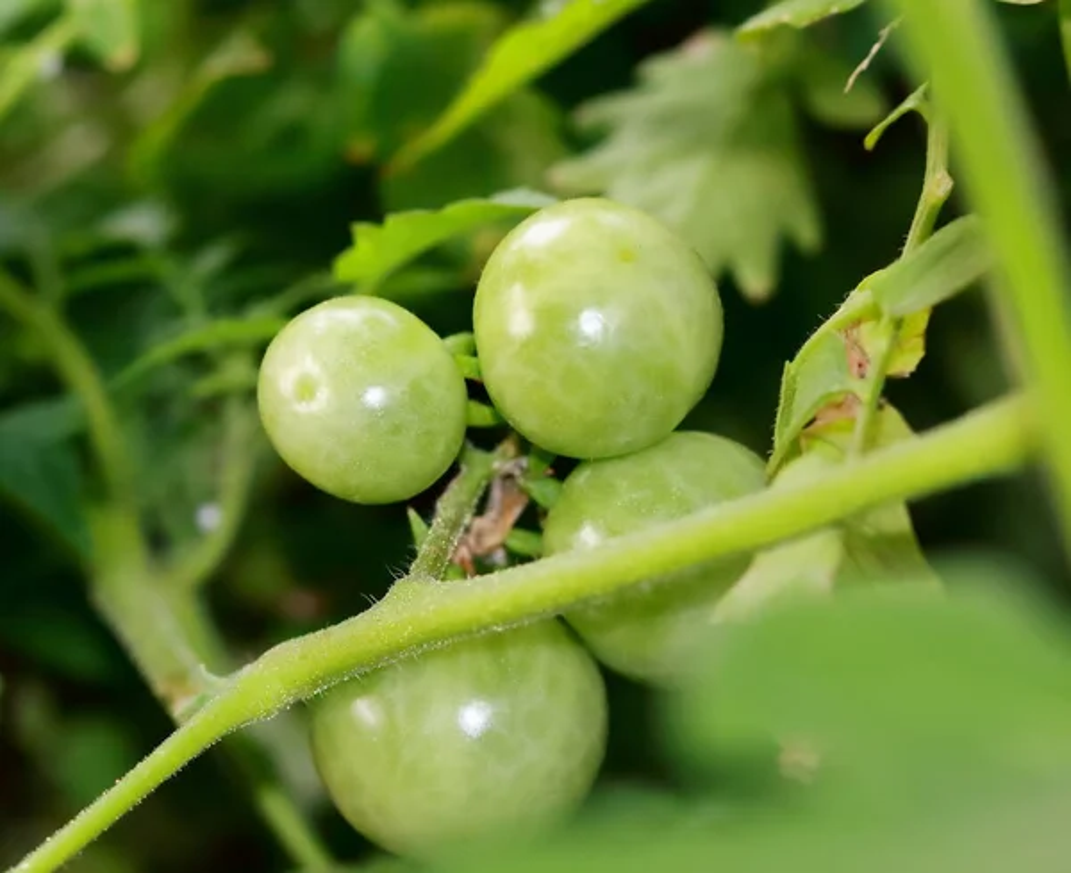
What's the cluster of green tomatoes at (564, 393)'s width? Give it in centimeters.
3.8
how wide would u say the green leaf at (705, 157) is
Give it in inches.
1.1
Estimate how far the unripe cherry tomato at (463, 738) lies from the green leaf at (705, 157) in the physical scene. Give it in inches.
3.6
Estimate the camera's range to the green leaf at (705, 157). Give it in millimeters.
239
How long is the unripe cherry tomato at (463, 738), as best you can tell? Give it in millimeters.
24
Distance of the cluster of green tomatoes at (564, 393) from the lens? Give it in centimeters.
16.5
